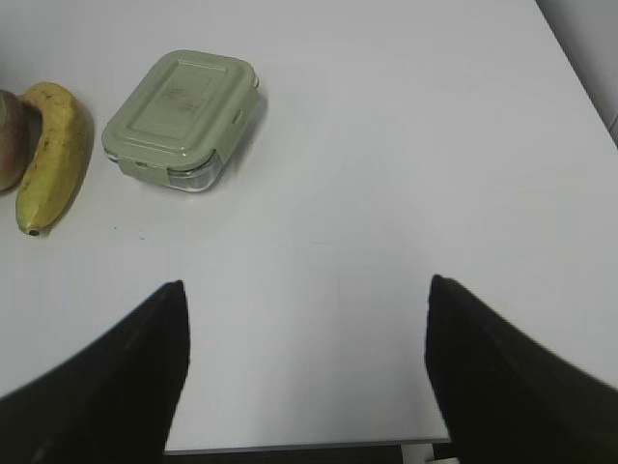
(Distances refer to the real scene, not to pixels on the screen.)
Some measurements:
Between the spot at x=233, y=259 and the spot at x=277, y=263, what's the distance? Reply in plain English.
It's about 4 cm.

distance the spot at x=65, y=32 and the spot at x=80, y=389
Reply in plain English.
That's roughly 62 cm.

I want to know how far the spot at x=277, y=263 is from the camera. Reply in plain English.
Roughly 38 cm from the viewpoint.

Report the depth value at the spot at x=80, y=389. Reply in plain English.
The camera is 7 cm from the spot at x=80, y=389.

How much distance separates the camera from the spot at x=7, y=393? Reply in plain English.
About 33 cm from the camera.

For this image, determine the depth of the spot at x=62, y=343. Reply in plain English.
Roughly 35 cm.

